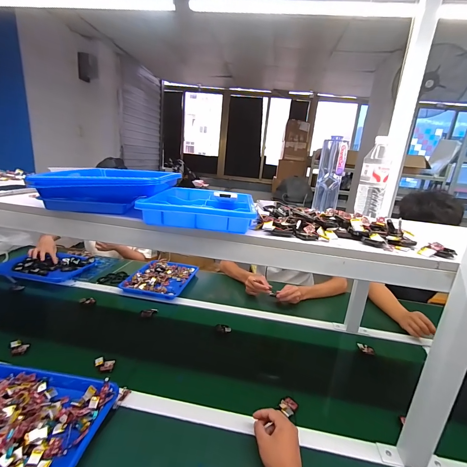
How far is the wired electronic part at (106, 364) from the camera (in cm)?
69.9
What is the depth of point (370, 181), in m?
0.721
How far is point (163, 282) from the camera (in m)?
1.122
